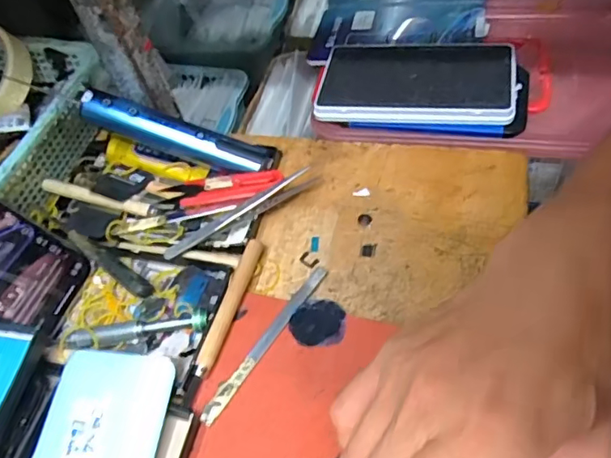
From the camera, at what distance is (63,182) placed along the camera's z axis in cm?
45.3

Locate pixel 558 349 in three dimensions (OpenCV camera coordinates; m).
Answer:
(0.093, 0.044, 0.197)

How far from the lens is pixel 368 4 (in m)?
0.614

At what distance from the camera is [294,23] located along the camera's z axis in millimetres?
681

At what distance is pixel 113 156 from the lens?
0.466 meters

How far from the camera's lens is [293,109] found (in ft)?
2.039

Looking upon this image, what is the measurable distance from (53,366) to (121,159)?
0.178 metres

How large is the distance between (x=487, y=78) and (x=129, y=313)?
0.369m

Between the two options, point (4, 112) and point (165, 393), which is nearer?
point (165, 393)

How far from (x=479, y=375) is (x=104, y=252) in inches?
11.90

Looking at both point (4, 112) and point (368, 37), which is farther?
point (368, 37)

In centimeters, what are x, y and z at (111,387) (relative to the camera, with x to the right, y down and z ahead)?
(-12.0, 9.8, 33.6)

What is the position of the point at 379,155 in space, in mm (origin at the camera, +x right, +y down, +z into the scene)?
(62, -61, 451)

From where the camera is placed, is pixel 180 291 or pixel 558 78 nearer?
pixel 180 291

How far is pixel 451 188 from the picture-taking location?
0.418m

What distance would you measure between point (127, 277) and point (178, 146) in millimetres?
114

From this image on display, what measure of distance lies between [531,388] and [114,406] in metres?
0.248

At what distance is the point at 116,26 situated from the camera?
1.284 ft

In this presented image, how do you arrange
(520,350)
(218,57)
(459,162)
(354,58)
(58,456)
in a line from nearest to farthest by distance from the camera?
1. (520,350)
2. (58,456)
3. (459,162)
4. (354,58)
5. (218,57)

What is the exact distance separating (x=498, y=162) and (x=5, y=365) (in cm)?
37.9

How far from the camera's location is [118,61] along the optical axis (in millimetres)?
414

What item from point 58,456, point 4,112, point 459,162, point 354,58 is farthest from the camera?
point 354,58

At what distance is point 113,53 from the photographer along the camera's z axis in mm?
409
